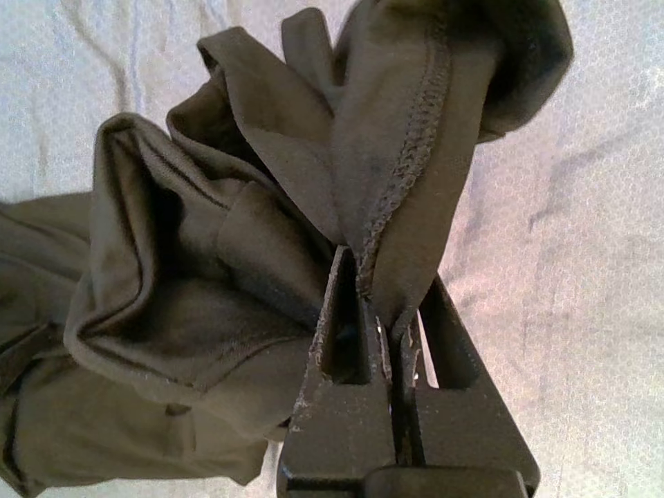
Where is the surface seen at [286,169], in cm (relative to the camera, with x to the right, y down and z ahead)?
(-1.4, -2.4, 13.8)

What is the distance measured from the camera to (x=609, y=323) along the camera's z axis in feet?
1.19

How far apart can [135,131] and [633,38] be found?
0.40 m

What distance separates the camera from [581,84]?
362mm

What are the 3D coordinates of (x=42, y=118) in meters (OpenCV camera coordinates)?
(-0.231, -0.104, 0.359)

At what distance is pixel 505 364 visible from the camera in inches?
14.10

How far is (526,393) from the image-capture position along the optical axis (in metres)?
0.36

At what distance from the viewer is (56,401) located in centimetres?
34.4

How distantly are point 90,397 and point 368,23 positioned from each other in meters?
0.34

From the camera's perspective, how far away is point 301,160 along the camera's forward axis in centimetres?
14.0

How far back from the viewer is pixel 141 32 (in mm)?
361

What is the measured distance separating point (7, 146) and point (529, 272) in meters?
0.43

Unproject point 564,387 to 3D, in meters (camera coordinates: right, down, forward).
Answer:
(0.191, 0.114, 0.360)

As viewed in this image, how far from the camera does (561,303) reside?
1.183 feet

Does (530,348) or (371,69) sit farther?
(530,348)

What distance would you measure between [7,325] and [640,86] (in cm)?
54.5

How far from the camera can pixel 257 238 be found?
13.7 cm

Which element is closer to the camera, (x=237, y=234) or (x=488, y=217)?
(x=237, y=234)

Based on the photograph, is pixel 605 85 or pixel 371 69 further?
pixel 605 85

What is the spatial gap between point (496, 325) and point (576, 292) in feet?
0.24
